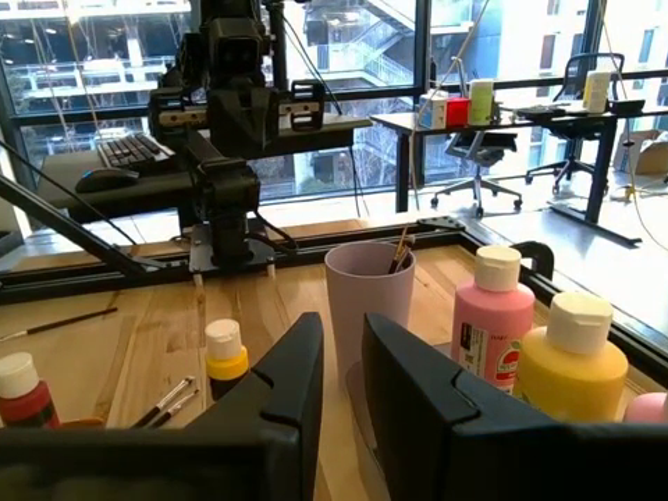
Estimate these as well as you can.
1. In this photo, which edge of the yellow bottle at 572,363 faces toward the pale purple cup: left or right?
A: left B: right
A
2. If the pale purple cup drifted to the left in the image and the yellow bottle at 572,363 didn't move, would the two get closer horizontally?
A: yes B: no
B
